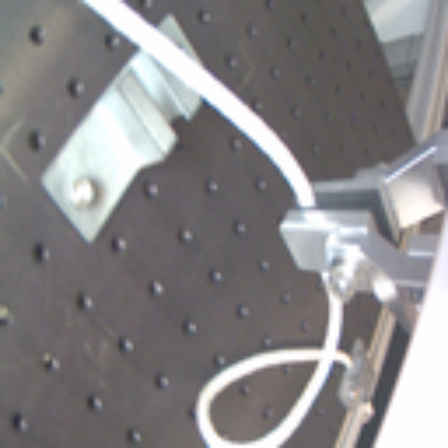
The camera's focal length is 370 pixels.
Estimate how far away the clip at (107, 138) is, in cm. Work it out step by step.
Physical span ≈ 3.2 cm
Edge pixels: (85, 119), (146, 171)
Span in the image = √((146 − 85)² + (171 − 119)²) = 80 px
Depth = focal length × physical span / span in the image = 370 × 3.2 / 80 = 14.8 cm
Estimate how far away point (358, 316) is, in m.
0.28
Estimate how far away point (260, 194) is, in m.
0.21
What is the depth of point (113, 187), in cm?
15.7
